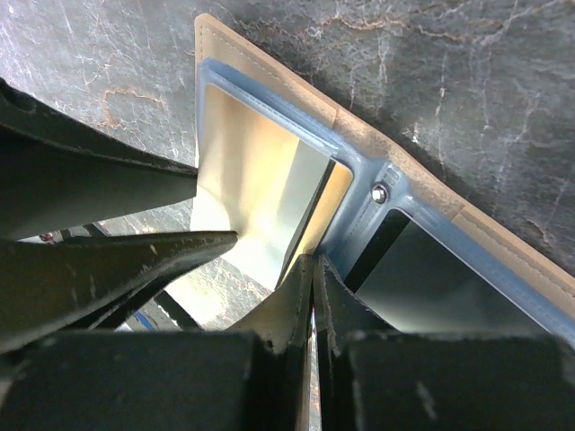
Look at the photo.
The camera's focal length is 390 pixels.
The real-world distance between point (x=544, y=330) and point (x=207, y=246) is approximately 10.7 cm.
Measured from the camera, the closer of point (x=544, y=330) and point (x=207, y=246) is point (x=544, y=330).
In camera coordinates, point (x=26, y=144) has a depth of 9.9 cm.
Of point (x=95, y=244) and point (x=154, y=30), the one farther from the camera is point (x=154, y=30).
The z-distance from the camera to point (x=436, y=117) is 9.5 cm.
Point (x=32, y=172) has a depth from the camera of 10.9 cm.
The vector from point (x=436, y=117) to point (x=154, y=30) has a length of 12.4 cm.
